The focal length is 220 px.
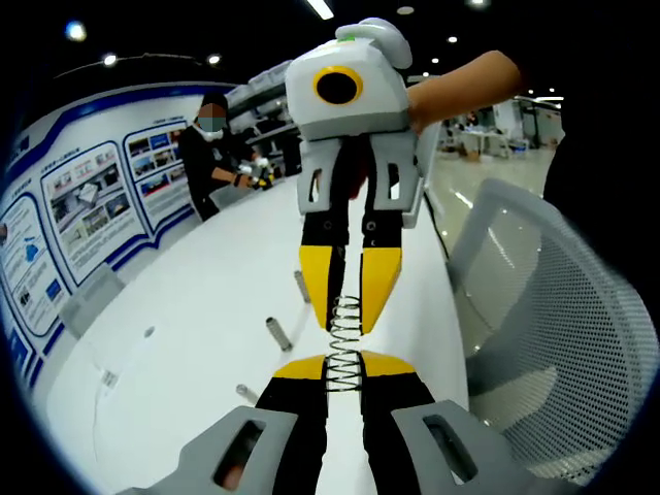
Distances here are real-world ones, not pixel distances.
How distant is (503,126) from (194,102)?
5.84 m

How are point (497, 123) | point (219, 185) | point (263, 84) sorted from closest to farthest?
point (219, 185) → point (263, 84) → point (497, 123)

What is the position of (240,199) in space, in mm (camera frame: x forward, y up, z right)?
(1427, 382, -682)

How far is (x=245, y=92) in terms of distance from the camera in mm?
1880

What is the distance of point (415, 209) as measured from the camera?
0.12 m

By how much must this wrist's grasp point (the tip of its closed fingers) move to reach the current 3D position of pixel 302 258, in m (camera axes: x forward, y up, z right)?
(0.008, 0.056, -0.023)

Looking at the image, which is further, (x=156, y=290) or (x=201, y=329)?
(x=156, y=290)

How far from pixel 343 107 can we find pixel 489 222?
27.3 centimetres

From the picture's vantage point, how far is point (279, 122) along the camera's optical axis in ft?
6.71

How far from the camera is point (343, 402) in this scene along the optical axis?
191 mm

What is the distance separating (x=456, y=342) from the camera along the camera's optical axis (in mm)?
216

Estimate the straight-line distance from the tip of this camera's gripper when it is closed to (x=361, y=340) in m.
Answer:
0.16

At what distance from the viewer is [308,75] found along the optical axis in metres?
0.09

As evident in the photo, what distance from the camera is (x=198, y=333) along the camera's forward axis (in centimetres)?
32.4

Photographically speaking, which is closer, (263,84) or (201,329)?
(201,329)

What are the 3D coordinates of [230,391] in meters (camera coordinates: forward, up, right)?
(0.218, -0.180, -0.138)

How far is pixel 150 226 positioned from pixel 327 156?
2.38m

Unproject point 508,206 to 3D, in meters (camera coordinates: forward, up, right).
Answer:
(0.222, 0.062, 0.232)

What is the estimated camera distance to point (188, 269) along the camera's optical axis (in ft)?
1.93

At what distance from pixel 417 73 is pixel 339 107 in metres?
5.44

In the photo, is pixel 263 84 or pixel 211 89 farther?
pixel 211 89

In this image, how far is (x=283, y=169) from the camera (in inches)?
91.23

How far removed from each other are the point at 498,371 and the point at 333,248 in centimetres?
25.2

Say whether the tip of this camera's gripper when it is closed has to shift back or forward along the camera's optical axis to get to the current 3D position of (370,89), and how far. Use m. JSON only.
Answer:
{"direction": "back", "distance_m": 0.019}

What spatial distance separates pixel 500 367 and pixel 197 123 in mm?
1709

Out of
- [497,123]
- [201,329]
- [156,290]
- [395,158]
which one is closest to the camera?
[395,158]

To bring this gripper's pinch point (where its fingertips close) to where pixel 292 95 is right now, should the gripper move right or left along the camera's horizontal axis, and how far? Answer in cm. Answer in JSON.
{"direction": "left", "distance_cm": 3.0}
